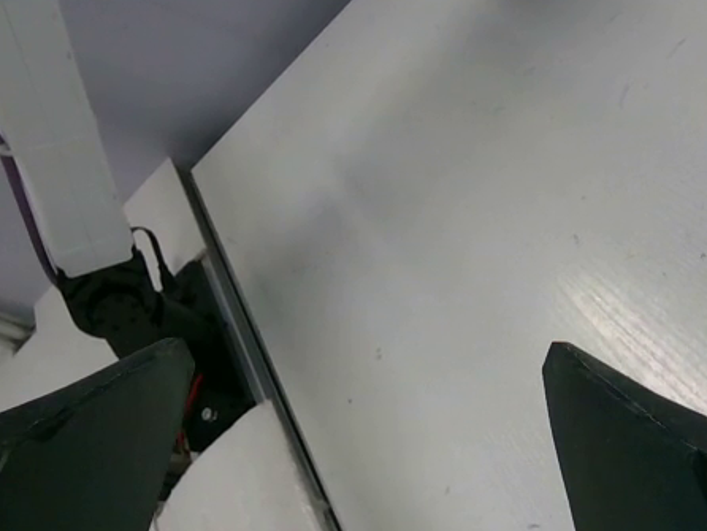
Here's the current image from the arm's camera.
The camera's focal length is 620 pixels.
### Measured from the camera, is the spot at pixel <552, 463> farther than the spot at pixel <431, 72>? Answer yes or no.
No

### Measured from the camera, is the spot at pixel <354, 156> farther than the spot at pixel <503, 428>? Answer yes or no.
Yes

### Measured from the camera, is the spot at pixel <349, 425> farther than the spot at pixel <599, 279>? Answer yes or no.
Yes

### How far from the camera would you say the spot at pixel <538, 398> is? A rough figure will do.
~36 cm

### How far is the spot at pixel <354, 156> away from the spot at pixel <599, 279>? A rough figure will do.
~27 cm

